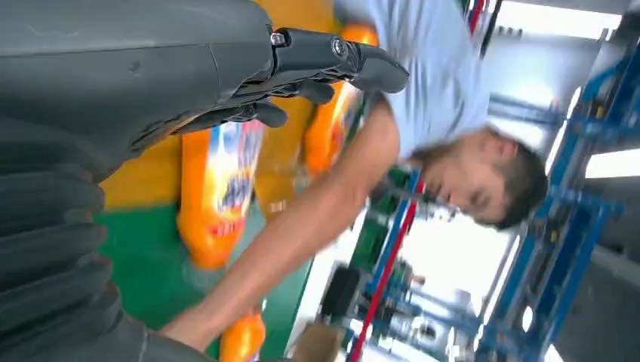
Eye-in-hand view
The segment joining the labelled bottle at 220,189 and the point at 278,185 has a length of 188 millimetres.
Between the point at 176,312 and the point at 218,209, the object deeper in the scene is the point at 176,312.
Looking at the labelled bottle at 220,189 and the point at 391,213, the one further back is the point at 391,213.
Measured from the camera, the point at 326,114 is 526 millimetres away.
